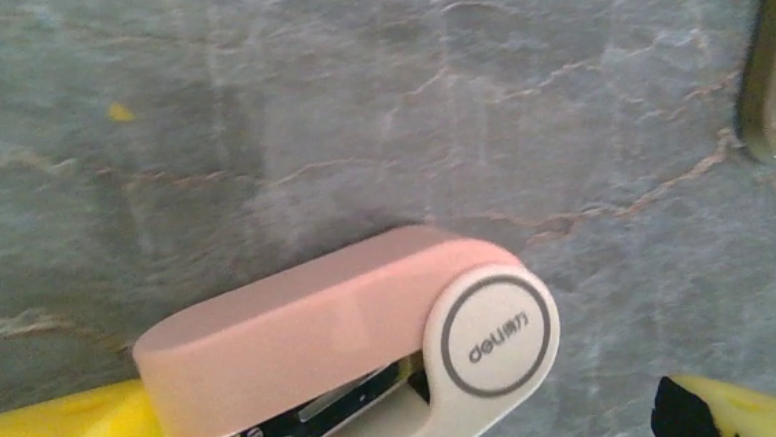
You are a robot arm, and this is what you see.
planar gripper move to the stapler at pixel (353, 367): 0.9 centimeters to the left; 1.3 centimeters up
